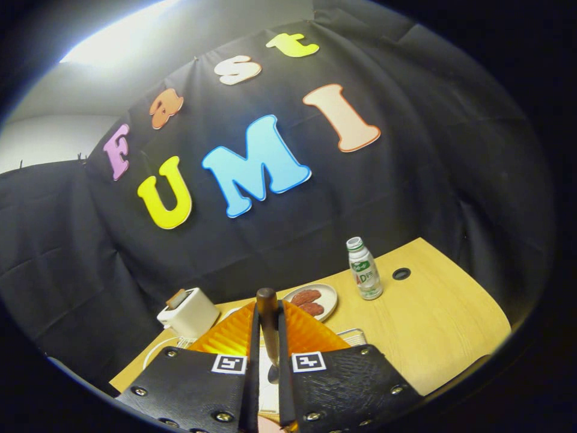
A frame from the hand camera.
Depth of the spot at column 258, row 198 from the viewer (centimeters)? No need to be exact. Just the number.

68

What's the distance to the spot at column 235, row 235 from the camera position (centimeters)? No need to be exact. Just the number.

71

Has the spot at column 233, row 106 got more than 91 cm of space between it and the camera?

No.

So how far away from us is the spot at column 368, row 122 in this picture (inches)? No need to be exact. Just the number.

23

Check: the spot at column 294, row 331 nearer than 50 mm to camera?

No.

